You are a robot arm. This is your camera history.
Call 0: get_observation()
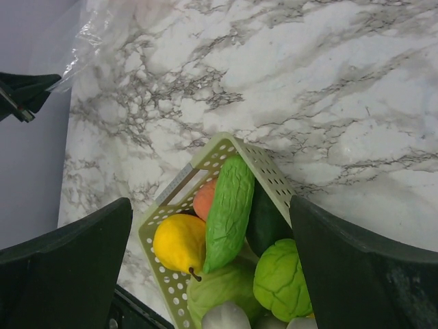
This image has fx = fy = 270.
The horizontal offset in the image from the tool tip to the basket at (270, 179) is 60 mm to the right.
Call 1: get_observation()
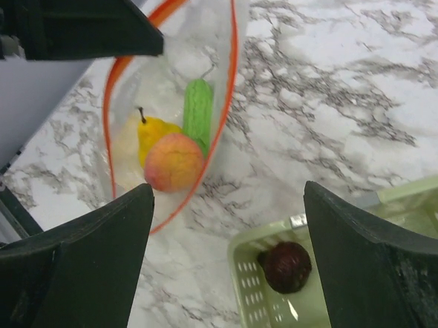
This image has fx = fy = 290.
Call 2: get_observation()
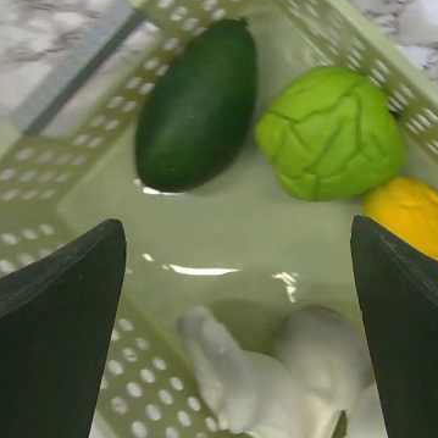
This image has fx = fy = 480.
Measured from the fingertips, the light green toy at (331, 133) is 81 mm away.
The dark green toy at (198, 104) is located 103 mm from the end effector's fingertips.
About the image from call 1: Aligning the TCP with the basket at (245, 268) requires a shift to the right.
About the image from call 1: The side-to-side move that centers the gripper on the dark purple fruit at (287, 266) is 53 mm to the right.
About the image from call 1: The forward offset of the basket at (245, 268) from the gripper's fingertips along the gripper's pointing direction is 14 mm.
